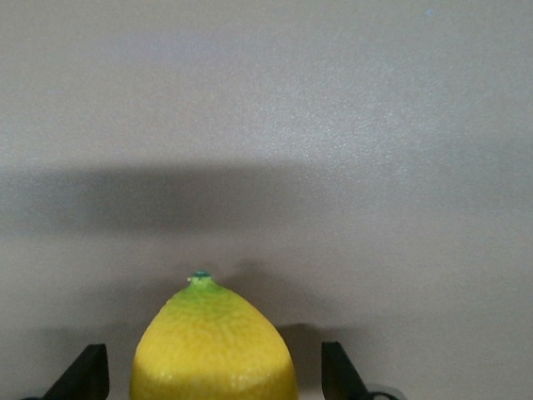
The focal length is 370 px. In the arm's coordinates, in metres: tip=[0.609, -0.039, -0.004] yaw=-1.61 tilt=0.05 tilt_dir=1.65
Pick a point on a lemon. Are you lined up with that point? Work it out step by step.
Lemon: pixel (214, 341)
Where the gripper would land: (215, 348)
Offset right in the image: about 0.004 m
Offset up in the image: about 0.023 m
Image right, in the arm's axes = (cos(yaw), sin(yaw)) = (cos(-1.61), sin(-1.61)) = (-0.039, -0.999)
Image up, in the arm's axes = (-sin(yaw), cos(yaw)) = (0.999, -0.039)
Move = offset right * image right + offset up * image up = 0.004 * (-0.039, -0.999) + 0.023 * (0.999, -0.039) = (0.023, -0.005) m
New position = tip + move = (0.609, -0.039) + (0.023, -0.005) = (0.632, -0.044) m
Length of the move = sqrt(0.023^2 + (-0.005)^2) = 0.024 m
Lined up (within 0.02 m)? 0.024 >= 0.02, so no
